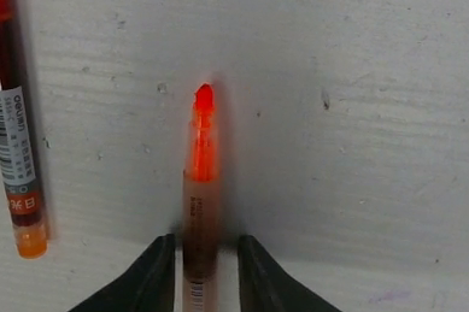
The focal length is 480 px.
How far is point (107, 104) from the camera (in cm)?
13.2
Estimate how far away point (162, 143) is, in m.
0.14
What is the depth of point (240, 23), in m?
0.12
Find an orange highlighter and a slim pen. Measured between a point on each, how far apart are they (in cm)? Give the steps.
Orange highlighter: pixel (201, 234), depth ~ 14.2 cm
Slim pen: pixel (16, 153), depth ~ 13.4 cm
Gap in the image plane ~ 5.8 cm
Depth gap = 14.2 - 13.4 = 0.8 cm
Distance = sqrt(gap in the image plane**2 + depth gap**2) = sqrt(5.8**2 + 0.8**2) = 5.9 cm
